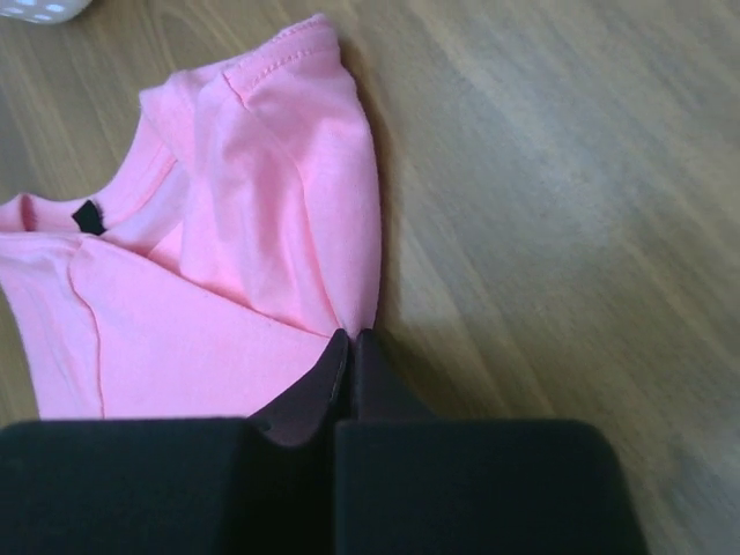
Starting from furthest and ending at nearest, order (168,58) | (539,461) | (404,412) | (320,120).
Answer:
(168,58) → (320,120) → (404,412) → (539,461)

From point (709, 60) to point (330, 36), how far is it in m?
0.103

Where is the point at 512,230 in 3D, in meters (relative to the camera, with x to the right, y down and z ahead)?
(0.040, -0.014, 0.129)

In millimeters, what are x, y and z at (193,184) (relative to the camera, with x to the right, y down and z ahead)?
(-71, -38, 181)

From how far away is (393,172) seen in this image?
147mm

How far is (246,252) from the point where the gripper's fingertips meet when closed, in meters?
0.051

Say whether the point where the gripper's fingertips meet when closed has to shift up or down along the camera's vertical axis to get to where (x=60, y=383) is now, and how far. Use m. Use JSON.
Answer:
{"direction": "down", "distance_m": 0.036}

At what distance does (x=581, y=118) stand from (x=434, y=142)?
4.1 cm

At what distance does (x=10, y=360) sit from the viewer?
294mm

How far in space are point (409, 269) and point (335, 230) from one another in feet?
0.087

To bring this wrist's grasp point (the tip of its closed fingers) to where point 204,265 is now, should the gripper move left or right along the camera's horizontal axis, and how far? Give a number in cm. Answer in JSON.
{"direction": "left", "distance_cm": 6.2}

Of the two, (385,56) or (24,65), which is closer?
(385,56)

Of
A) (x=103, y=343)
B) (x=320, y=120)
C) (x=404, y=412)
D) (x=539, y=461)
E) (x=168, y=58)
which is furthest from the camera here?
(x=103, y=343)

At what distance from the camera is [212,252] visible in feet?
0.587

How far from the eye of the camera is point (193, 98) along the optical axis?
0.168 metres

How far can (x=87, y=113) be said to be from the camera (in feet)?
0.766

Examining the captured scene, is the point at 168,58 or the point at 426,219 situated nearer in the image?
the point at 426,219

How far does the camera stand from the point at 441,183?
13.9 cm

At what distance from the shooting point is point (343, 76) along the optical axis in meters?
0.146

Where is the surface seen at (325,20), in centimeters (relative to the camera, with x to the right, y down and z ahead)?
(-1.5, -8.3, 14.4)

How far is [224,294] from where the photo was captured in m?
0.180

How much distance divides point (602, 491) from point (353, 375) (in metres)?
0.082

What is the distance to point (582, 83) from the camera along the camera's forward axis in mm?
118

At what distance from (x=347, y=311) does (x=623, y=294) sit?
79 mm

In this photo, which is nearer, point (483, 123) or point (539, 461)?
point (539, 461)

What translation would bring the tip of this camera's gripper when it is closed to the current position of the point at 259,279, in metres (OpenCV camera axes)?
(-0.035, -0.020, 0.014)

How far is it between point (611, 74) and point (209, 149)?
12.5cm
